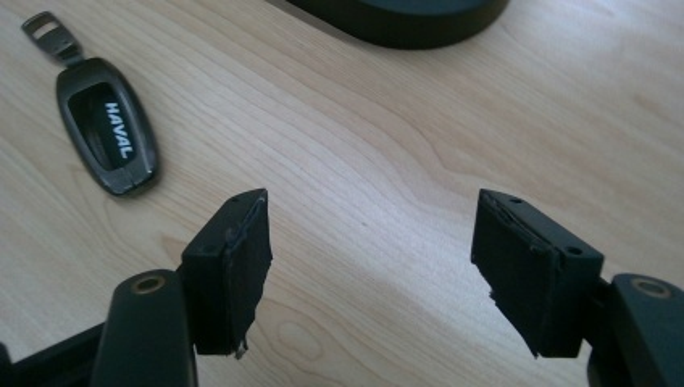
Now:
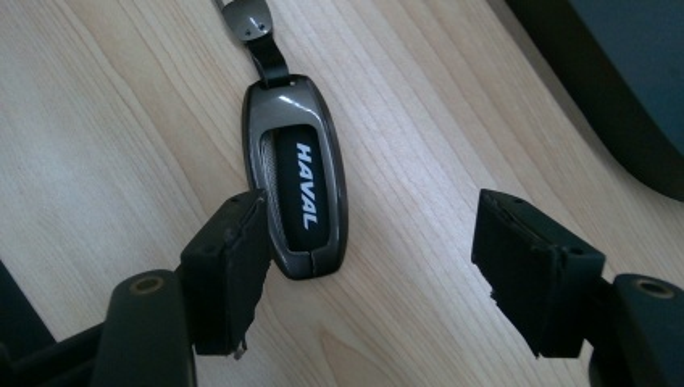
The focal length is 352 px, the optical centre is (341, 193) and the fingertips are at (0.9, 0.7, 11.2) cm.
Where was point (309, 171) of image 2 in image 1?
[119, 119]
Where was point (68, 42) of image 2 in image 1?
out of view
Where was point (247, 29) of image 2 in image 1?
[55, 46]
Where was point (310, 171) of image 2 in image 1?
[120, 118]
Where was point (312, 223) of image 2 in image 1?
[128, 153]
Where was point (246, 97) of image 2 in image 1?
[55, 83]
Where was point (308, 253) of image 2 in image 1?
[123, 169]
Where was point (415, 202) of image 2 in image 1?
[215, 118]
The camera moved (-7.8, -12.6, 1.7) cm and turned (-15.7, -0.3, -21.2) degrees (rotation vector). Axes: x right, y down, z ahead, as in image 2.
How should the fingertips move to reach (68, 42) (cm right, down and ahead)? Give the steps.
Same point in image 1: out of view, so can't triangulate
Depth ~ 16.2 cm
Right of the camera = (x - centre x) * depth / focal length = (68 - 341) * 16.2 / 352 = -12.6 cm
Down from the camera = (y - centre y) * depth / focal length = (42 - 193) * 16.2 / 352 = -6.9 cm
Offset = (right, down, depth) - fingertips = (-12.6, -6.9, 16.2) - (0.9, 0.7, 11.2) = (-13.5, -7.6, 5.0) cm
Between the fingers? no
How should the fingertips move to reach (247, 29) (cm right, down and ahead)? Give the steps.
Same point in image 1: (55, 46)
Lens distortion: small
Without the rotation = (55, 46) rotated by (15.7, 0.3, 21.2) degrees = (102, -207)
Parallax in y = -207 - 29 = -236 px
Pixels from centre = -207 - 193 = -400 px
Depth = (focal length * move down - pixels from centre * move ahead) / parallax = (352 * (-12.6) - (-400) * 1.7) / (-236) = (-4435.2 - (-680)) / (-236) = -3755.2 / (-236) = 15.9 cm
Right of the camera = (x - centre x) * depth / focal length = (247 - 341) * 15.9 / 352 = -4.2 cm
Down from the camera = (y - centre y) * depth / focal length = (29 - 193) * 15.9 / 352 = -7.4 cm
Offset = (right, down, depth) - fingertips = (-4.2, -7.4, 15.9) - (0.9, 0.7, 11.2) = (-5.1, -8.1, 4.7) cm
Between the fingers? no
